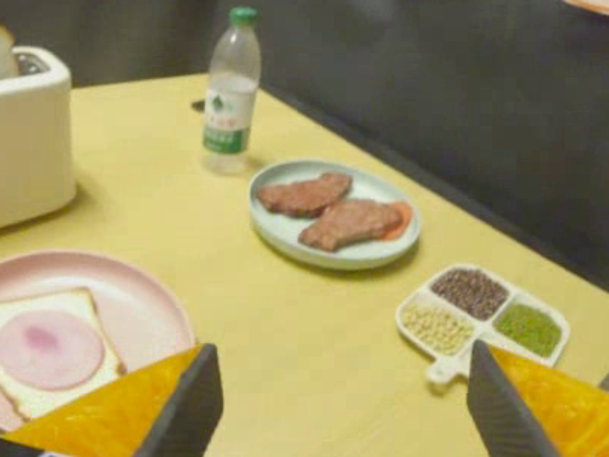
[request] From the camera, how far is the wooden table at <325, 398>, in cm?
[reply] Approximately 38.9cm.
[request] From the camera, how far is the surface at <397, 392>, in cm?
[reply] Approximately 40.3cm.
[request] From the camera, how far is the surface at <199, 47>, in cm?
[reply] Approximately 101.3cm.
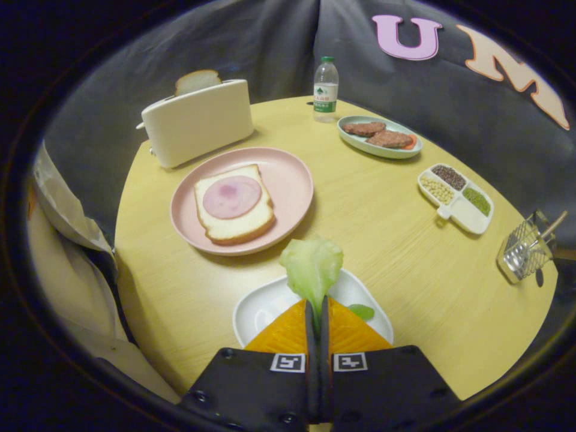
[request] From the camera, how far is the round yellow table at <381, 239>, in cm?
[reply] Approximately 23.6cm.
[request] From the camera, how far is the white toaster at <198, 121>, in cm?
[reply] Approximately 30.4cm.
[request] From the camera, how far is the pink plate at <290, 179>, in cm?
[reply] Approximately 29.7cm.
